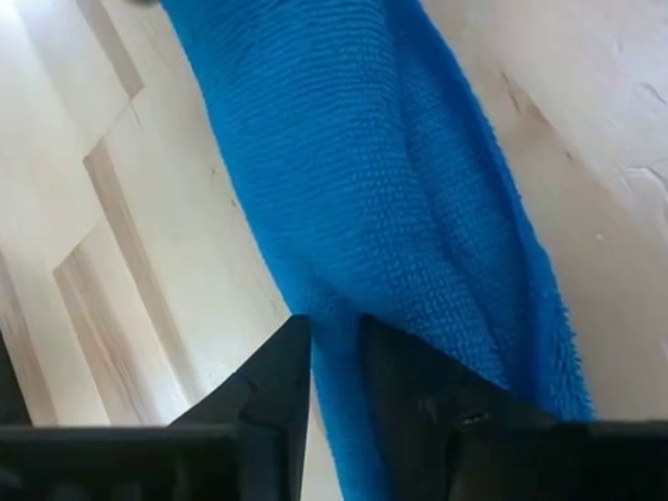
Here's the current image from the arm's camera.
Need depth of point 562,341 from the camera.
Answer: 9.2 cm.
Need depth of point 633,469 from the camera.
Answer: 3.7 cm.
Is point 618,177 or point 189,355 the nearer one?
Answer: Point 618,177.
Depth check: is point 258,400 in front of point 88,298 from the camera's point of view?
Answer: Yes.
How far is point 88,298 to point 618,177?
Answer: 17.1 cm.
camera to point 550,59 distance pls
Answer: 9.5 cm.
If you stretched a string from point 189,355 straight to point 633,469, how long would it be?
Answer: 13.1 cm.
